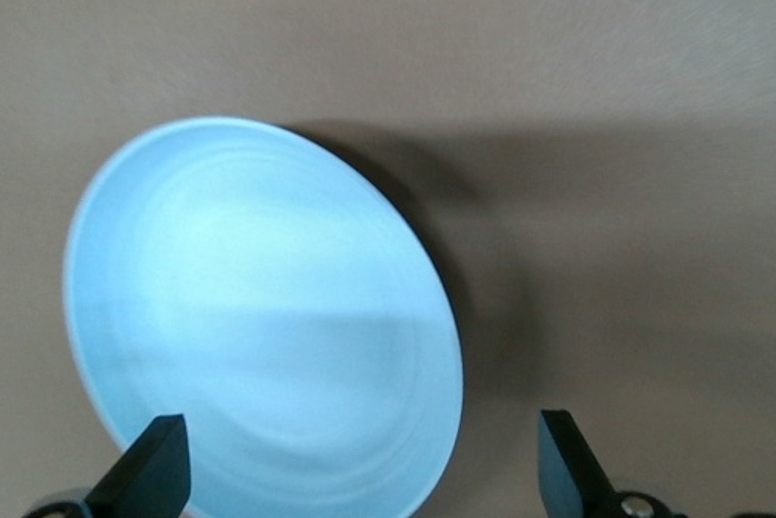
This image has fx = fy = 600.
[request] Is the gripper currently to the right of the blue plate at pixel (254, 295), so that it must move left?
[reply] Yep.
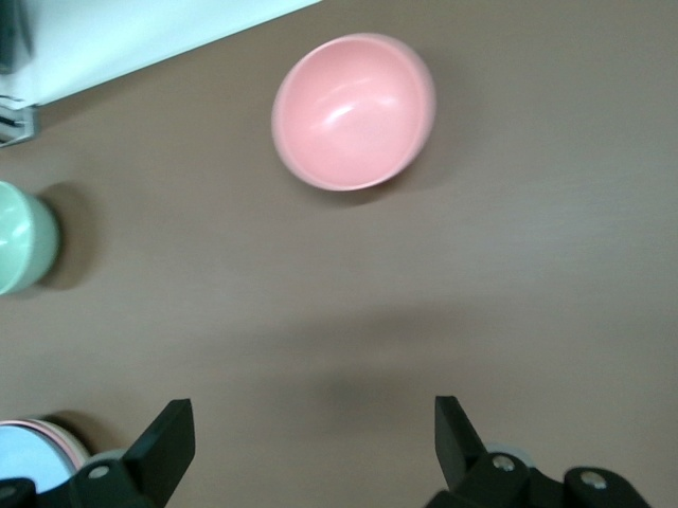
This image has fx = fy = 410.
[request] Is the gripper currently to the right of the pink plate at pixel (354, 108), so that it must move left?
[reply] Nope.
